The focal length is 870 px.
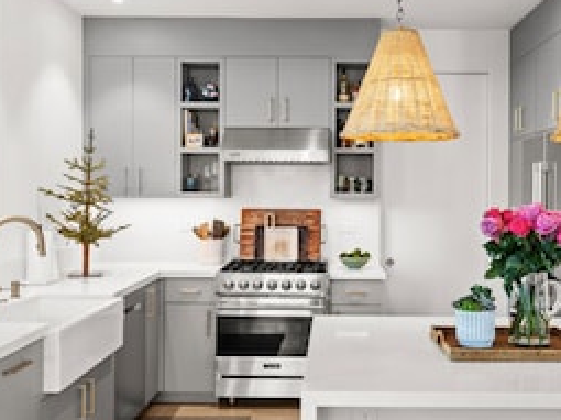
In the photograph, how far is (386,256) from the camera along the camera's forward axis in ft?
20.3

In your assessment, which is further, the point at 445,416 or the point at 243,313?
the point at 243,313

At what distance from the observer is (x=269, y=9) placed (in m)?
5.66

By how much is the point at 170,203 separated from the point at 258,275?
1.07m

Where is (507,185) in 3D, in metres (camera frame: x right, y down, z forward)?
(1.60, -0.17, 6.16)

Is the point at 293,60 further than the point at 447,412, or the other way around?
the point at 293,60

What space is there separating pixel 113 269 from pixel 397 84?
357cm

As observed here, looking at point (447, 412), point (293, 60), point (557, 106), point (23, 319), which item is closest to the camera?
point (447, 412)

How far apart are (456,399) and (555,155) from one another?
3.09 m

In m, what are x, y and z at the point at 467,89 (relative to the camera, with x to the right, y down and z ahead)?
(1.33, -0.85, 6.25)

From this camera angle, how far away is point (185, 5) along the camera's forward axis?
5546 mm

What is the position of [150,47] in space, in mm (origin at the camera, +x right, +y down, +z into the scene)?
(-864, -1080, 5914)

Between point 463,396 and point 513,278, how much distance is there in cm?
57

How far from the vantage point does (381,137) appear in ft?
8.57

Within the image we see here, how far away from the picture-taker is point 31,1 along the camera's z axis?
16.4 ft

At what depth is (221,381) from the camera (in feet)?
17.8

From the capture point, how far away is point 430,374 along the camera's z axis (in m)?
2.33

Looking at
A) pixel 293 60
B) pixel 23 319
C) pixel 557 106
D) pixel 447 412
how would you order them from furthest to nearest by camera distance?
1. pixel 293 60
2. pixel 557 106
3. pixel 23 319
4. pixel 447 412

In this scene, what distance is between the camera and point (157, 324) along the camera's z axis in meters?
5.44

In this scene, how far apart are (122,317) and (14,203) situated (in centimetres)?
101

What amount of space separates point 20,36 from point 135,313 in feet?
5.38

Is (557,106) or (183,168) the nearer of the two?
(557,106)

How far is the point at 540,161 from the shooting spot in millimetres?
5233
